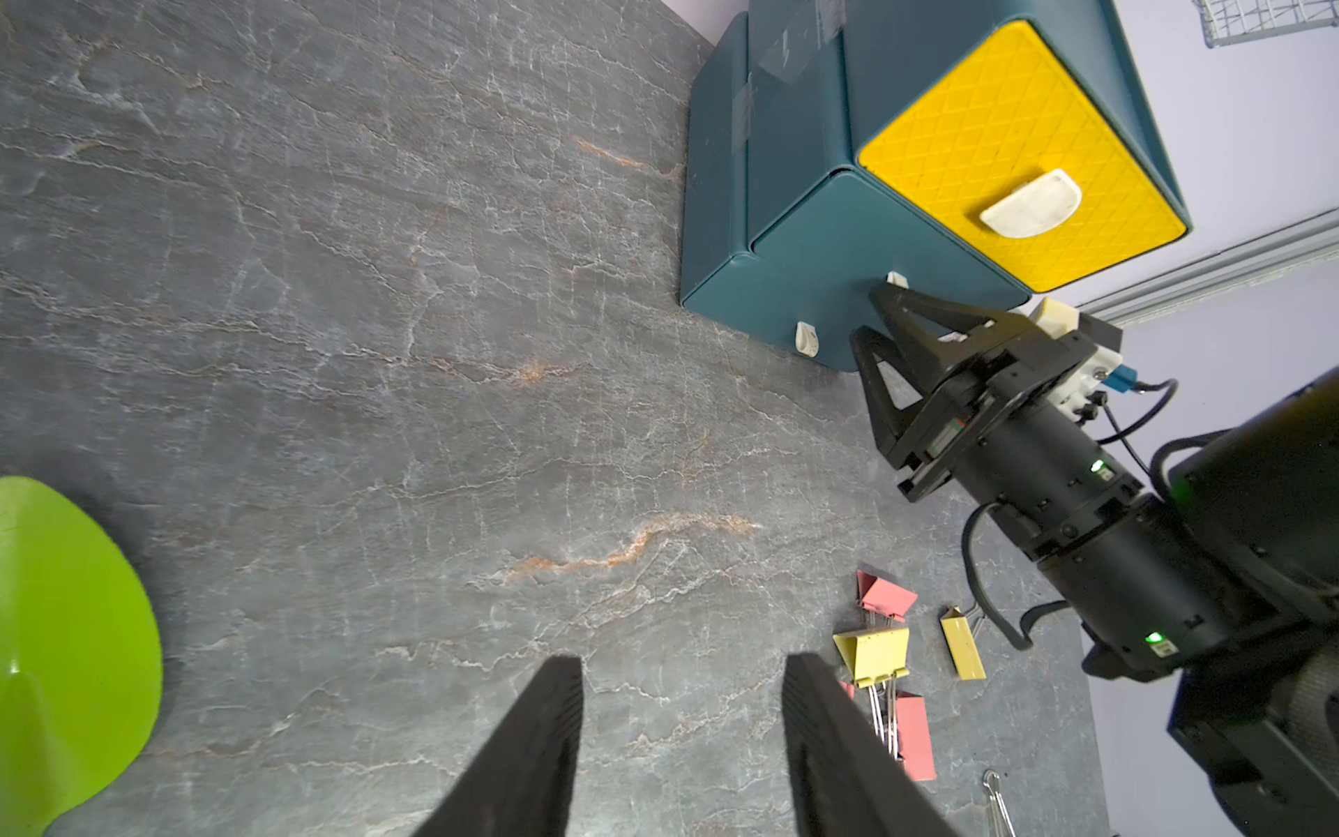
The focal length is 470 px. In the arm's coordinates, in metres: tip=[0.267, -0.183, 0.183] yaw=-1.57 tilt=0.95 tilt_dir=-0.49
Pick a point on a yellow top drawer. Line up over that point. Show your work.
Yellow top drawer: pixel (1006, 123)
Going straight down, the gripper lands at: (483, 624)
Gap right in the picture ~ 0.136 m
Gap up in the picture ~ 0.186 m
Picture right, in the arm's axes = (cos(yaw), sin(yaw)) = (cos(-1.57), sin(-1.57)) = (0.001, -1.000)
Picture up, in the arm's axes = (-sin(yaw), cos(yaw)) = (1.000, 0.001)
Move = gap right * picture right + gap up * picture up = 0.136 * (0.001, -1.000) + 0.186 * (1.000, 0.001) = (0.186, -0.136) m
Goal = tip + move = (0.267, -0.183) + (0.186, -0.136) = (0.453, -0.319) m
Length of the move = sqrt(0.186**2 + (-0.136)**2) = 0.230 m
Lined up to begin with (within 0.02 m)? 0.230 >= 0.02, so no
